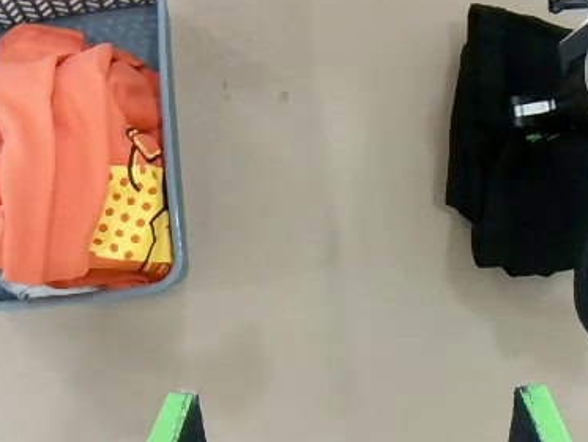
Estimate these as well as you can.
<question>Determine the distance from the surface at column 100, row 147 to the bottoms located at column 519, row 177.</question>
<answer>14.3 inches</answer>
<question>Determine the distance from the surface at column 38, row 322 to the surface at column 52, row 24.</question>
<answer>11.8 inches</answer>
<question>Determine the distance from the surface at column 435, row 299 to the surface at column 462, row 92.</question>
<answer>7.8 inches</answer>
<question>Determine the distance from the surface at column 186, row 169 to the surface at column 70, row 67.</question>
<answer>6.4 inches</answer>
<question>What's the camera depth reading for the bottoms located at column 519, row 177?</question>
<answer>19.5 inches</answer>
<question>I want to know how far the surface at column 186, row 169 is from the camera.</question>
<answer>20.8 inches</answer>
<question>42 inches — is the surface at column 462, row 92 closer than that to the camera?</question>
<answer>yes</answer>
